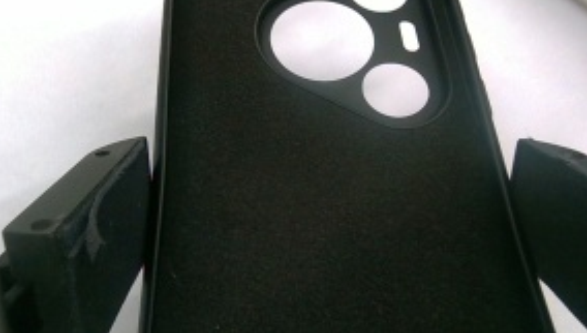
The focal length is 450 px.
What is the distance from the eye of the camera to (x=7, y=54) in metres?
0.163

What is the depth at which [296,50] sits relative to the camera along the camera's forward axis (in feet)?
0.621

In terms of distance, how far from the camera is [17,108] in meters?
0.152

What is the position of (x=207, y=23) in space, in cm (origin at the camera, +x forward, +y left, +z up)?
(11.1, 2.1, 3.6)

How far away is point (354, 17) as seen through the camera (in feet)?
0.680

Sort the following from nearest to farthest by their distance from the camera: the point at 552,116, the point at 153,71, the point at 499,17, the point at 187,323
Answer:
the point at 187,323
the point at 153,71
the point at 552,116
the point at 499,17

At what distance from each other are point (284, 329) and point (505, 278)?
0.045m

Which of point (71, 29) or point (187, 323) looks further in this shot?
point (71, 29)

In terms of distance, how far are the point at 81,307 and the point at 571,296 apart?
82 millimetres

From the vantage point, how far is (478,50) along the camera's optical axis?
0.684 feet

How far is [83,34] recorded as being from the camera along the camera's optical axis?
0.571 ft

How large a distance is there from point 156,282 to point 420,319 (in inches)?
2.02

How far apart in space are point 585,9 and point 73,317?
27.6 centimetres

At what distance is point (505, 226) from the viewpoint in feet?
0.307

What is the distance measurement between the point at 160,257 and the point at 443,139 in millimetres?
65

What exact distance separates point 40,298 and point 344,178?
0.060 metres

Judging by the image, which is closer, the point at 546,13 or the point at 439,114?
the point at 439,114

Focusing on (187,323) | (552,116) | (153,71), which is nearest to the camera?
(187,323)

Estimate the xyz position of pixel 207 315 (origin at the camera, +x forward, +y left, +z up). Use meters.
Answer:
(0.085, 0.016, -0.028)

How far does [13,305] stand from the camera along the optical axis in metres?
0.058

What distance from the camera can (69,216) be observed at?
63 millimetres

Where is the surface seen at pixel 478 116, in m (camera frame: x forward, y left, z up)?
(0.101, -0.041, 0.011)

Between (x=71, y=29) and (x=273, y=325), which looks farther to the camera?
(x=71, y=29)
